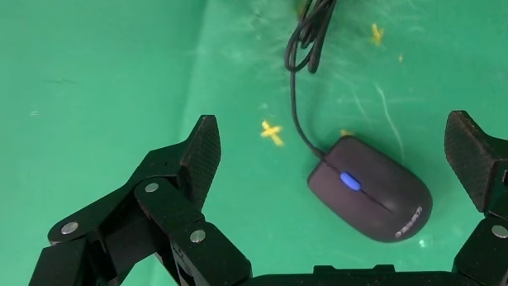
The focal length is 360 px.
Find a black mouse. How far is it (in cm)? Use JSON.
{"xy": [373, 188], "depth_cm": 27.0}
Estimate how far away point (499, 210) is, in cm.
8.8
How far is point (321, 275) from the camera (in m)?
0.068
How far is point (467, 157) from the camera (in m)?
0.130
